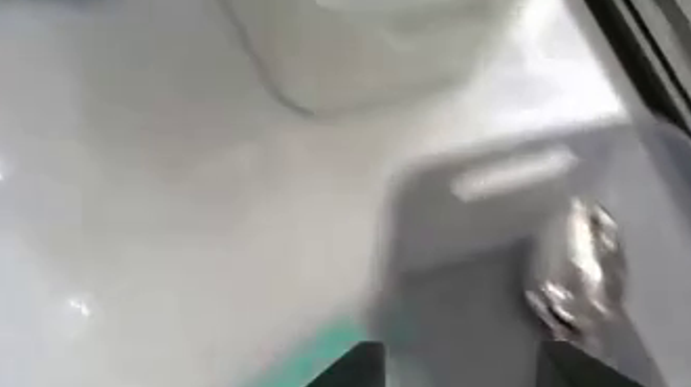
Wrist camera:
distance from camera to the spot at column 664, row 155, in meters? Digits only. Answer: 0.370
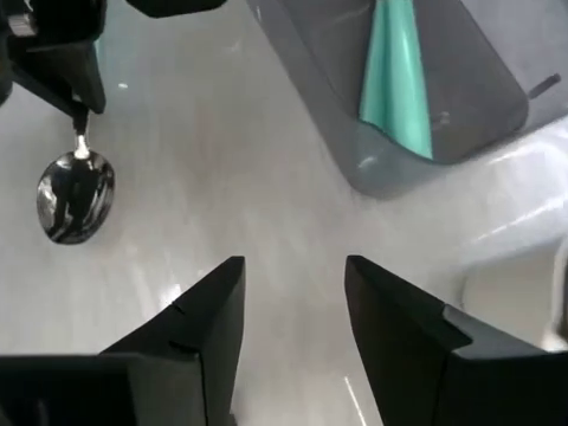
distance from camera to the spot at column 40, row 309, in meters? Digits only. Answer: 0.203
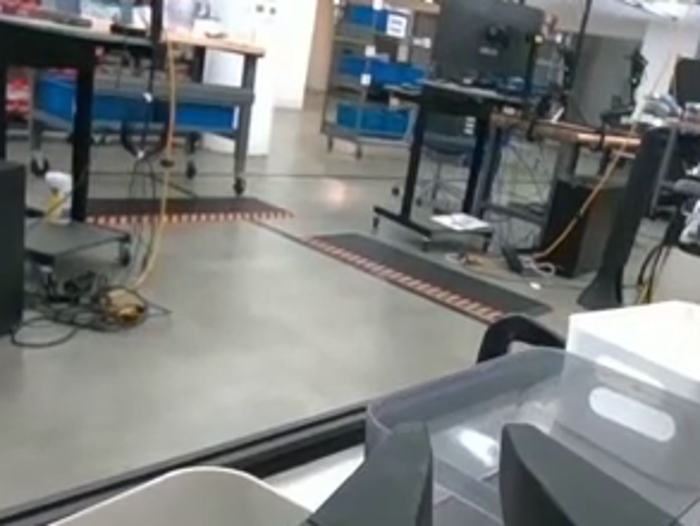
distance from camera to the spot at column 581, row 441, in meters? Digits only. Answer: 0.502
